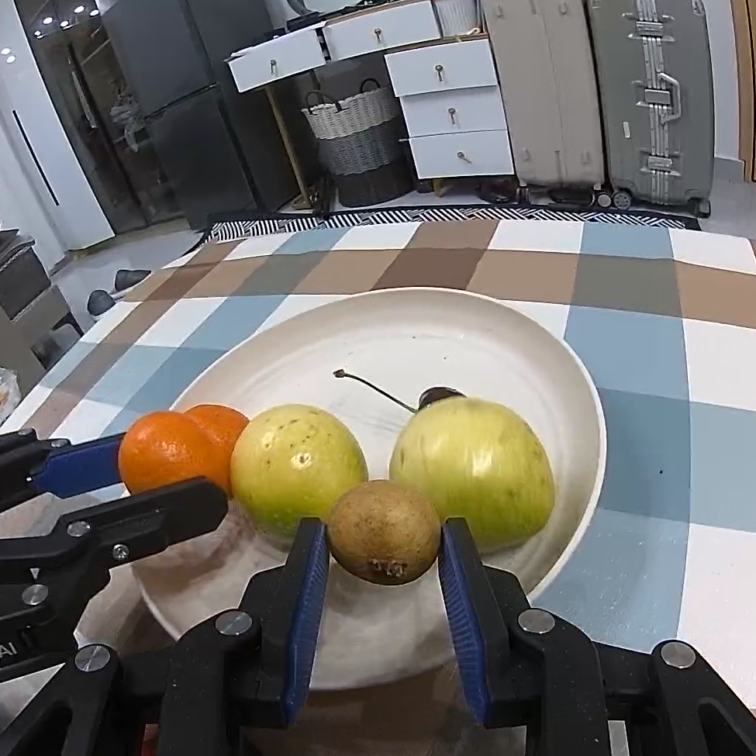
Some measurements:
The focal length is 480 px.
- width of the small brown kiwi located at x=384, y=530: 2.9 cm.
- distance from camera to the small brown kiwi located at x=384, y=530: 11.2 cm.
